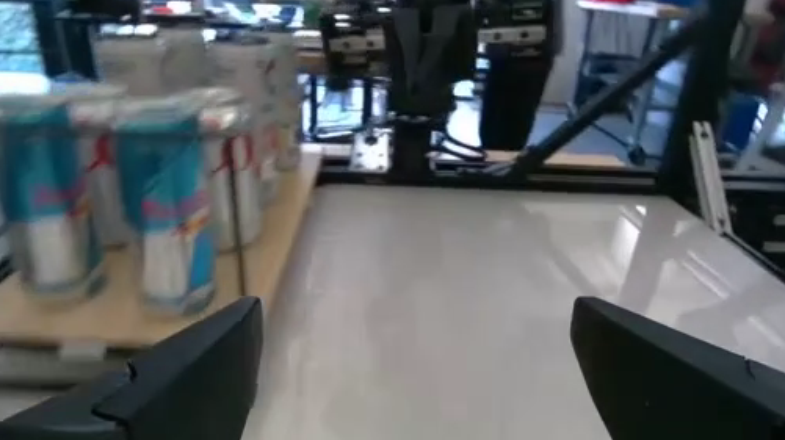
Is the can at pixel (159,146) further left than the gripper is?
=> Yes
How far in front of the end effector tip, along its axis, is the can at pixel (159,146)?
=> 19.2 centimetres
In the wrist image, what vertical offset does the can at pixel (159,146) have from the end effector's pointing axis?
=> 0.2 centimetres up
